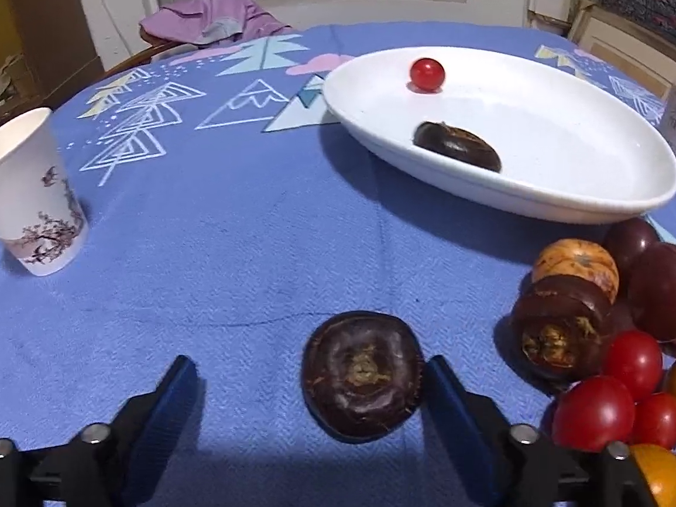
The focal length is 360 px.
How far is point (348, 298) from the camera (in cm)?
14.9
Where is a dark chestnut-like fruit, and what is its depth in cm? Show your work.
Pixel: (361, 365)
Edge pixels: (301, 371), (420, 382)
Size in pixels = sqrt((420 - 301)^2 + (382 - 371)^2) = 120 px
Actual size: about 3.8 cm
Distance = focal length * actual size / size in pixels = 360 * 3.8 / 120 = 11.4 cm
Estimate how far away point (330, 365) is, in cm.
10.7
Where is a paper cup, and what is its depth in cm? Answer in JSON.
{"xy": [13, 178], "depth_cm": 12.9}
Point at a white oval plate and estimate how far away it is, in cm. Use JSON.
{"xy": [582, 159], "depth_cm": 18.6}
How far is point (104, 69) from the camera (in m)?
1.044
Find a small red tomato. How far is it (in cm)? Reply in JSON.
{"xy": [595, 413], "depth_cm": 8.1}
